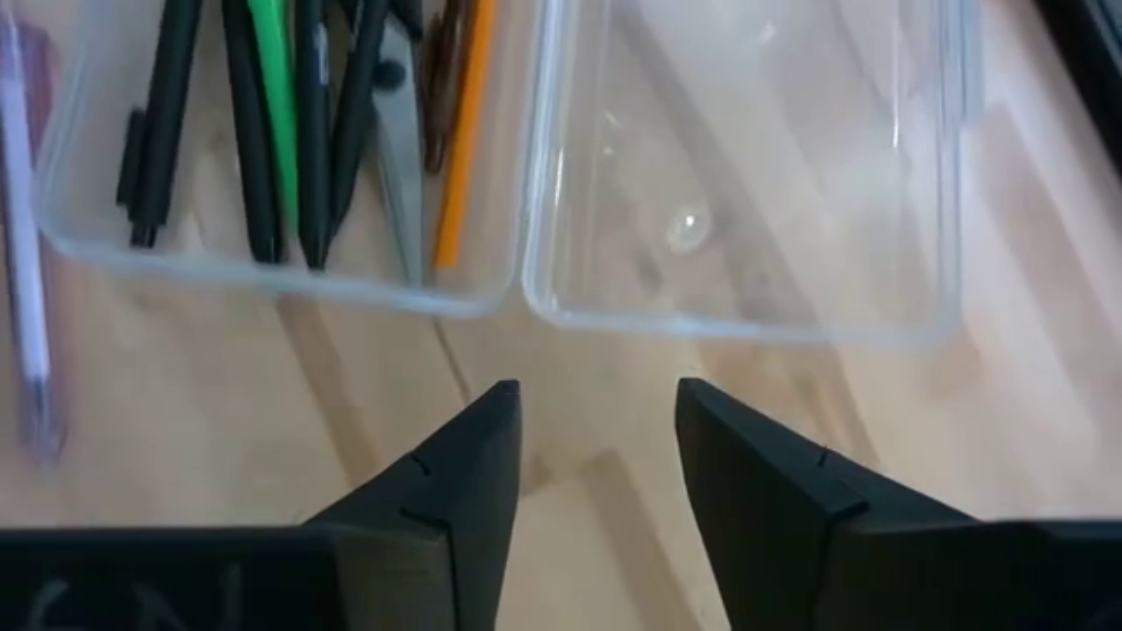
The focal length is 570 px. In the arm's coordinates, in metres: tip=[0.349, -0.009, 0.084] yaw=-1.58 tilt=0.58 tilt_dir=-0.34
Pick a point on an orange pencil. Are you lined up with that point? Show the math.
Orange pencil: at (458, 186)
Going straight down, the gripper lands at: (534, 419)
Offset right in the image: about -0.030 m
Offset up in the image: about 0.082 m
Image right, in the arm's axes = (cos(yaw), sin(yaw)) = (cos(-1.58), sin(-1.58)) = (-0.009, -1.000)
Image up, in the arm's axes = (-sin(yaw), cos(yaw)) = (1.000, -0.009)
Move = offset right * image right + offset up * image up = -0.030 * (-0.009, -1.000) + 0.082 * (1.000, -0.009) = (0.082, 0.029) m
New position = tip + move = (0.349, -0.009) + (0.082, 0.029) = (0.431, 0.020) m
Length of the move = sqrt(0.082^2 + 0.029^2) = 0.087 m
Lined up (within 0.02 m)? 0.087 >= 0.02, so no
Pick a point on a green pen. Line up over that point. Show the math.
Green pen: at (277, 67)
Going straight down, the gripper lands at: (534, 419)
Offset right in the image: about -0.088 m
Offset up in the image: about 0.111 m
Image right, in the arm's axes = (cos(yaw), sin(yaw)) = (cos(-1.58), sin(-1.58)) = (-0.009, -1.000)
Image up, in the arm's axes = (-sin(yaw), cos(yaw)) = (1.000, -0.009)
Move = offset right * image right + offset up * image up = -0.088 * (-0.009, -1.000) + 0.111 * (1.000, -0.009) = (0.112, 0.087) m
New position = tip + move = (0.349, -0.009) + (0.112, 0.087) = (0.461, 0.078) m
Length of the move = sqrt(0.112^2 + 0.087^2) = 0.142 m
Lined up already (within 0.02 m)? 0.142 >= 0.02, so no
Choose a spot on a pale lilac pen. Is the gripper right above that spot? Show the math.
Pale lilac pen: at (28, 312)
Going straight down, the gripper lands at: (534, 419)
Offset right in the image: about -0.149 m
Offset up in the image: about 0.030 m
Image right, in the arm's axes = (cos(yaw), sin(yaw)) = (cos(-1.58), sin(-1.58)) = (-0.009, -1.000)
Image up, in the arm's axes = (-sin(yaw), cos(yaw)) = (1.000, -0.009)
Move = offset right * image right + offset up * image up = -0.149 * (-0.009, -1.000) + 0.030 * (1.000, -0.009) = (0.031, 0.149) m
New position = tip + move = (0.349, -0.009) + (0.031, 0.149) = (0.380, 0.140) m
Length of the move = sqrt(0.031^2 + 0.149^2) = 0.152 m
Lined up (within 0.02 m)? 0.152 >= 0.02, so no
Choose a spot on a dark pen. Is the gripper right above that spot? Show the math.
Dark pen: at (312, 63)
Going straight down, the gripper lands at: (534, 419)
Offset right in the image: about -0.078 m
Offset up in the image: about 0.113 m
Image right, in the arm's axes = (cos(yaw), sin(yaw)) = (cos(-1.58), sin(-1.58)) = (-0.009, -1.000)
Image up, in the arm's axes = (-sin(yaw), cos(yaw)) = (1.000, -0.009)
Move = offset right * image right + offset up * image up = -0.078 * (-0.009, -1.000) + 0.113 * (1.000, -0.009) = (0.114, 0.077) m
New position = tip + move = (0.349, -0.009) + (0.114, 0.077) = (0.463, 0.068) m
Length of the move = sqrt(0.114^2 + 0.077^2) = 0.138 m
Lined up (within 0.02 m)? 0.138 >= 0.02, so no
